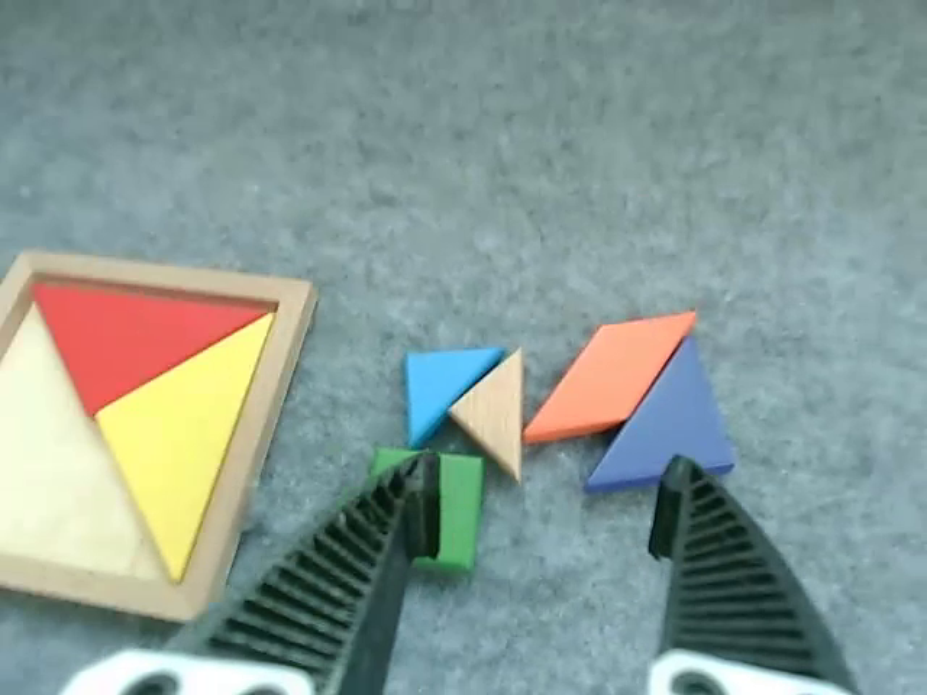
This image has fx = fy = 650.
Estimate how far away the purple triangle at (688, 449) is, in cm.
19.4
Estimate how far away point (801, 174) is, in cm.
26.0
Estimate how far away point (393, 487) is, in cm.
11.3
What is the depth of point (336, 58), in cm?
31.1
